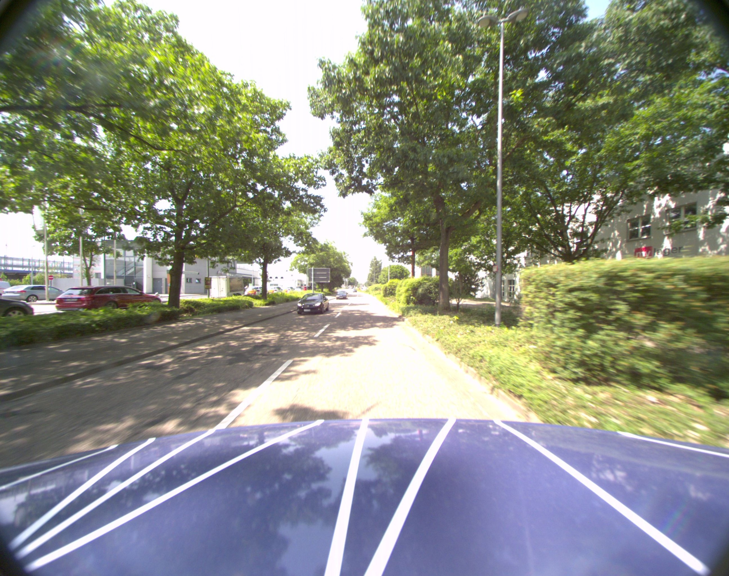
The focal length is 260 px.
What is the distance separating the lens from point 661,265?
21244 mm

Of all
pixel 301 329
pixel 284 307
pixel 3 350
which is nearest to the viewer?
pixel 3 350

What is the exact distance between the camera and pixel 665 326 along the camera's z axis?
2.60m

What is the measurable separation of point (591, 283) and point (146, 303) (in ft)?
56.3

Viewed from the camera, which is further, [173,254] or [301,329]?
[173,254]

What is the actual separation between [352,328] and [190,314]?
10.6 m

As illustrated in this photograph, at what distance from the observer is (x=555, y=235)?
23.1 meters

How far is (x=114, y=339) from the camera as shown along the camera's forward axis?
26.5 feet

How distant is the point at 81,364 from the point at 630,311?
9586 millimetres

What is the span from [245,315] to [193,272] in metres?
22.8

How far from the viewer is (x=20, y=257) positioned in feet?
160

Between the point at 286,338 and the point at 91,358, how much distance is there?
15.5 ft

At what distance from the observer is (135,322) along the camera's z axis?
931 centimetres

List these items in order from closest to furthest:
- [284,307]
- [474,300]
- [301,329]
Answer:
[301,329] → [284,307] → [474,300]

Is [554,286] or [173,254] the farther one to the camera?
[173,254]

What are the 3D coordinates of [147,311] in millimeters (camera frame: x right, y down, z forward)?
(-9182, 865, 10744)

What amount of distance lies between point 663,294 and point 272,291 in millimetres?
36772

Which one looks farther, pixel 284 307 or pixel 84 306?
pixel 284 307

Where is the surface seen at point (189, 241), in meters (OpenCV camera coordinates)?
(-8.77, -2.48, 12.76)

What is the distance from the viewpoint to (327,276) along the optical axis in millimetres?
43074

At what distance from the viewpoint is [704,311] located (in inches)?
95.3

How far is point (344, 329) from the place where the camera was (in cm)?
1076

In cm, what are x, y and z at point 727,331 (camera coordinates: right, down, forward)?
(349, 39, 247)
